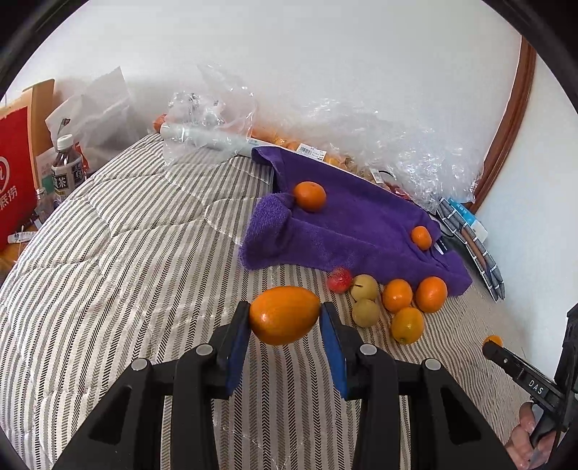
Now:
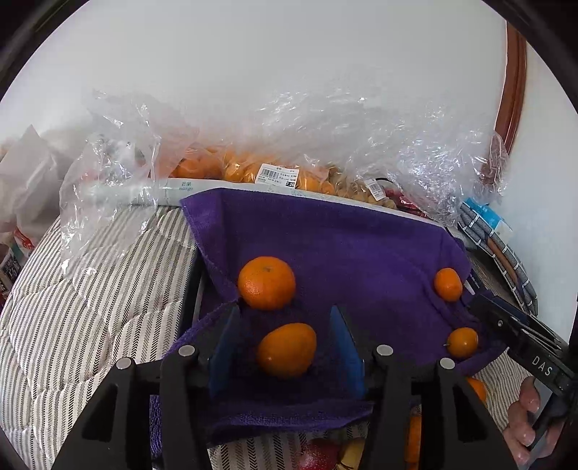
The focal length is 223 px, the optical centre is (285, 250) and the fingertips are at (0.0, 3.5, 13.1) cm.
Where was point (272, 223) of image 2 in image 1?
[309, 175]
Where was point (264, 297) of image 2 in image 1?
[307, 200]
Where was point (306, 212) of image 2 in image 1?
[330, 174]
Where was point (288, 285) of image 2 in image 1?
[321, 197]
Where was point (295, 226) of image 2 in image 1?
[323, 180]
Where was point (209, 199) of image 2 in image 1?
[274, 150]
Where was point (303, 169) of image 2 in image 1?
[329, 152]
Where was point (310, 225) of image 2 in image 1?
[332, 183]
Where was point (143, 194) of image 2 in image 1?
[217, 141]
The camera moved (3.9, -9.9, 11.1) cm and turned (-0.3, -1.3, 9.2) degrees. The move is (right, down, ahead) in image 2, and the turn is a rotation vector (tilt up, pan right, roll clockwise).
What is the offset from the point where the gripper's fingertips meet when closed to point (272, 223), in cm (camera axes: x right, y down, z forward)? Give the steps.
In image 1: (309, 175)
Lens distortion: too large to triangulate
Estimated depth ≈ 22.8 cm
Right of the camera = (x − centre x) × depth ÷ focal length = (272 − 285) × 22.8 ÷ 223 = -1.3 cm
Down from the camera = (y − centre y) × depth ÷ focal length = (223 − 250) × 22.8 ÷ 223 = -2.8 cm
From the fingertips = (right, down, depth) − fingertips = (-1.3, -2.8, 22.8) − (0.0, 3.5, 13.1) = (-1.3, -6.3, 9.7) cm
Would closing now pinch that exact spot? no
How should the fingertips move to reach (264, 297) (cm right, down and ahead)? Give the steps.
In image 1: (307, 200)
Lens distortion: small
Without the rotation = (307, 200) rotated by (0.3, 1.3, -9.2) degrees = (304, 195)
Disparity in y = 195 − 297 = -102 px
Pixels from centre = 195 − 250 = -55 px
Depth = (focal length × move down − pixels from centre × move ahead) ÷ disparity = (223 × (-9.9) − (-55) × 11.1) ÷ (-102) = (-2207.7 − (-610.5)) ÷ (-102) = -1597.2 ÷ (-102) = 15.7 cm
Right of the camera = (x − centre x) × depth ÷ focal length = (264 − 285) × 15.7 ÷ 223 = -1.5 cm
Down from the camera = (y − centre y) × depth ÷ focal length = (297 − 250) × 15.7 ÷ 223 = 3.3 cm
From the fingertips = (right, down, depth) − fingertips = (-1.5, 3.3, 15.7) − (0.0, 3.5, 13.1) = (-1.5, -0.2, 2.6) cm
Would closing now pinch that exact spot? no
